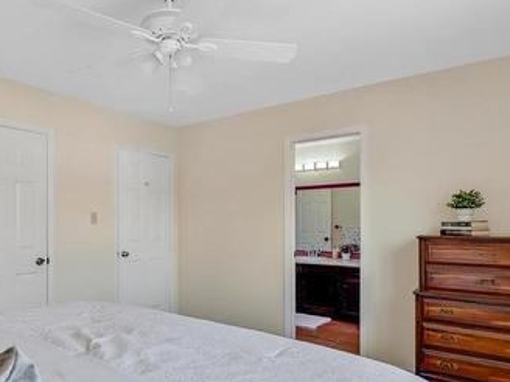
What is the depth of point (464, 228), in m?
2.607
